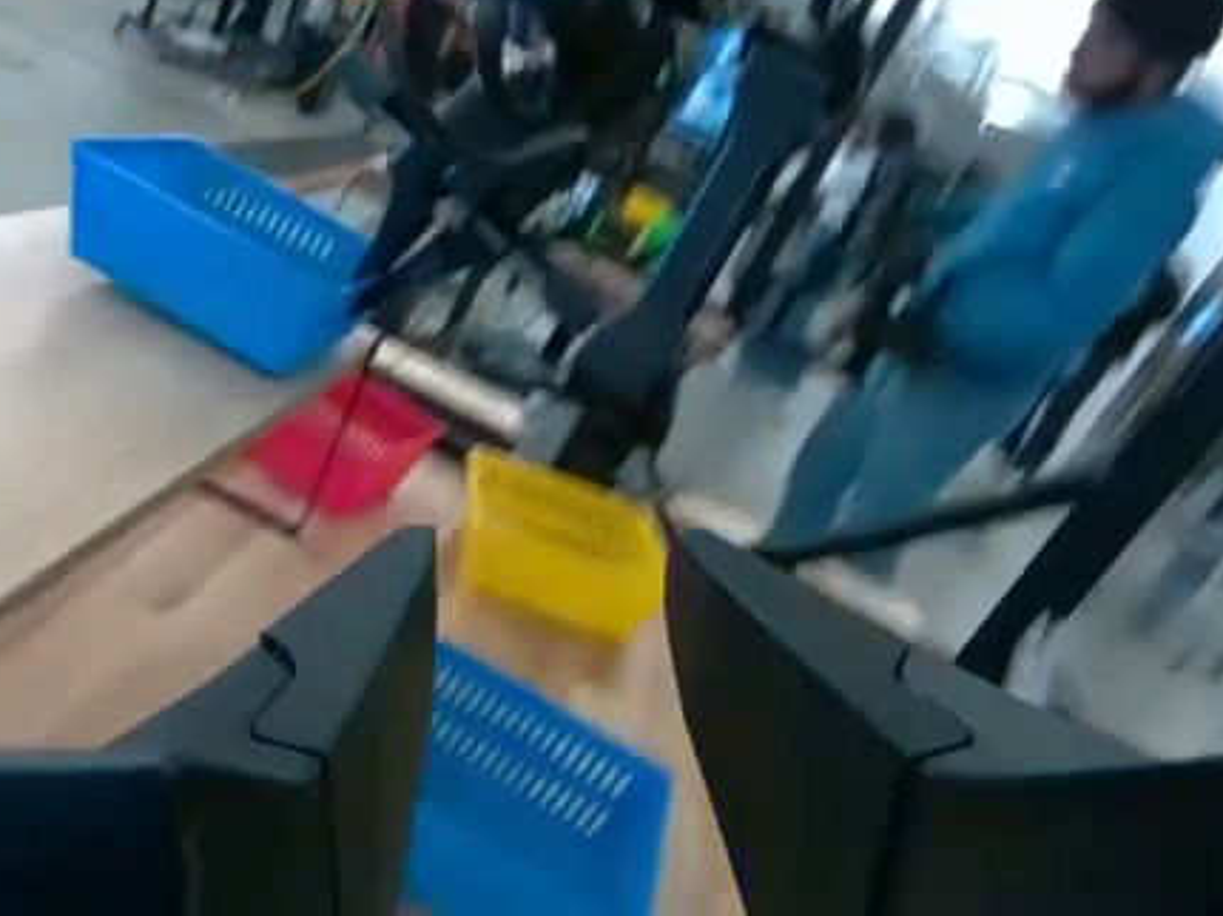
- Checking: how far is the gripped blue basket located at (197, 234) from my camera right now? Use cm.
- 42.6 cm
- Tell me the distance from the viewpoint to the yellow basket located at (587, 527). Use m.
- 0.713 m
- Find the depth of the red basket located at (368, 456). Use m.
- 0.638 m
